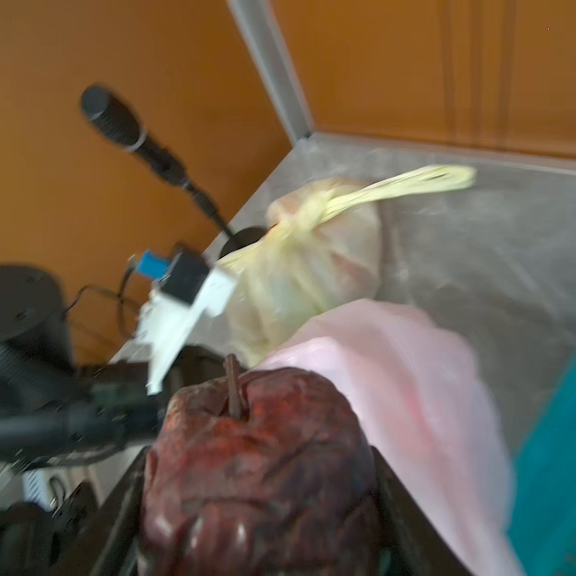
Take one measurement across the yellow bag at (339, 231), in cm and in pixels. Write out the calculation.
Physical span ≈ 16.0 cm
Opposite edges: (311, 183), (375, 292)
Span in the image = √((375 - 311)² + (292 - 183)²) = 126 px
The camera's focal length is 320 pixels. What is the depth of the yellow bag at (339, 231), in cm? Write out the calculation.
Depth = focal length · physical span / span in the image = 320 · 16.0 / 126 = 40.6 cm
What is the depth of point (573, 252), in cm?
35.6
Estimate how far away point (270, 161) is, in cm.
74.4
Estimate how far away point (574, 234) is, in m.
0.37
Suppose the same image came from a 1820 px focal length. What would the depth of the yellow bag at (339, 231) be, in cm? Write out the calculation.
Depth = focal length · physical span / span in the image = 1820 · 16.0 / 126 = 231.1 cm
